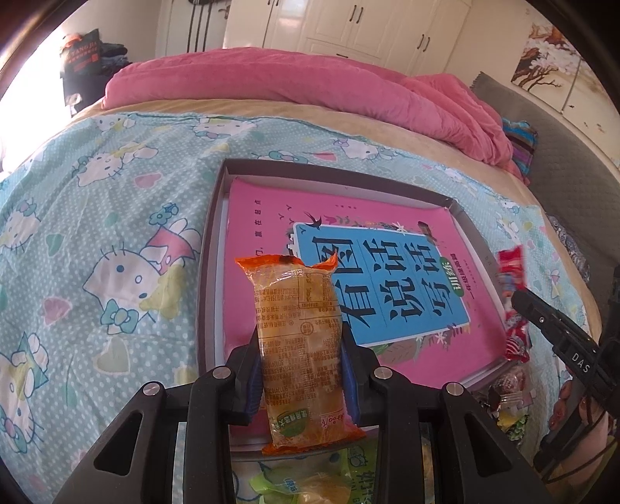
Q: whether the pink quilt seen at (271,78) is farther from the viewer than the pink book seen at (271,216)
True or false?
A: true
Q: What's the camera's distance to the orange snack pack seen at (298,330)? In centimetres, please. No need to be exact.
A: 10 cm
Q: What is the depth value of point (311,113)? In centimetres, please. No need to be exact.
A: 40 cm
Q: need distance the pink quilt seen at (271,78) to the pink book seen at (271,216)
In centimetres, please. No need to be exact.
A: 40 cm
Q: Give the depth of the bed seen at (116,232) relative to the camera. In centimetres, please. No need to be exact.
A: 16 cm
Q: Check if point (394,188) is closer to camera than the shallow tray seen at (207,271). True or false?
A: false
